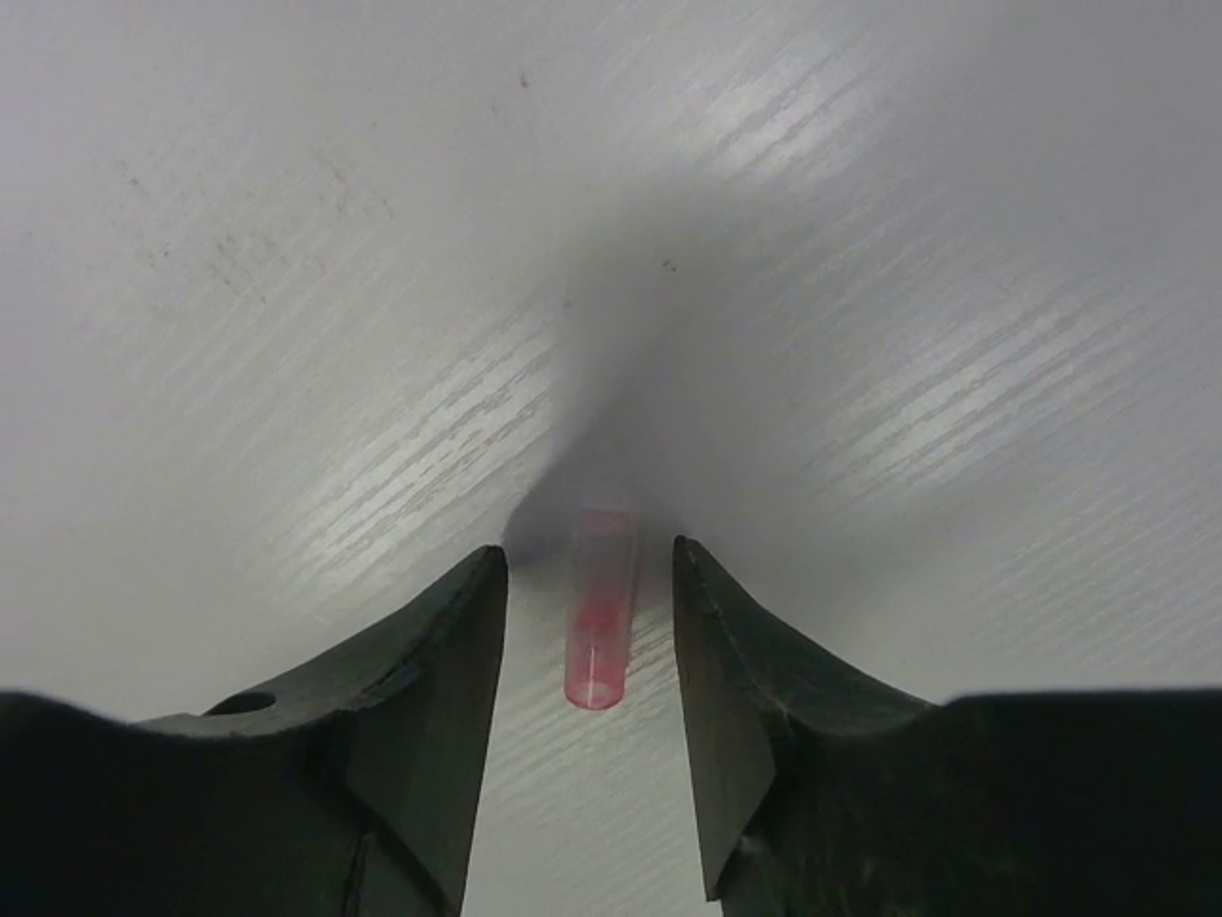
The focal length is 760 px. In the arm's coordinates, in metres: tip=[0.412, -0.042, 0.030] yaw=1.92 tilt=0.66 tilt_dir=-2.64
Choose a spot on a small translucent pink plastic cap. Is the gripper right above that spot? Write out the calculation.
Small translucent pink plastic cap: at (598, 633)
Where the gripper would land: (590, 557)
Error right in the picture ≈ 0.001 m
Error up in the picture ≈ -0.016 m
Picture right, in the arm's axes = (cos(yaw), sin(yaw)) = (cos(1.92), sin(1.92)) = (-0.342, 0.940)
Picture up, in the arm's axes = (-sin(yaw), cos(yaw)) = (-0.940, -0.342)
Move = error right × picture right + error up × picture up = 0.001 × (-0.342, 0.940) + (-0.016) × (-0.940, -0.342) = (0.015, 0.006) m
New position = tip + move = (0.412, -0.042) + (0.015, 0.006) = (0.427, -0.036) m
Distance to move = √(0.015² + 0.006²) = 0.016 m
Lined up (within 0.02 m)? 0.016 < 0.02, so yes
